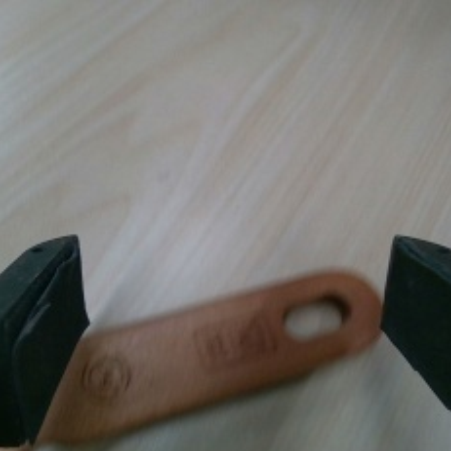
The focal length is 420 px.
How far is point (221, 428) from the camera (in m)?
0.108
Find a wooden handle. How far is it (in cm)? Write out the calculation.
Pixel: (155, 368)
Edges: (193, 309), (218, 401)
Size in pixels = sqrt((218 - 193)^2 + (401 - 309)^2) = 95 px
True size ≈ 2.5 cm
Distance from the camera = focal length * true size / size in pixels = 420 * 2.5 / 95 = 11.1 cm
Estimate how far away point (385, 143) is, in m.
0.158
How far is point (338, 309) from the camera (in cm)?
12.5
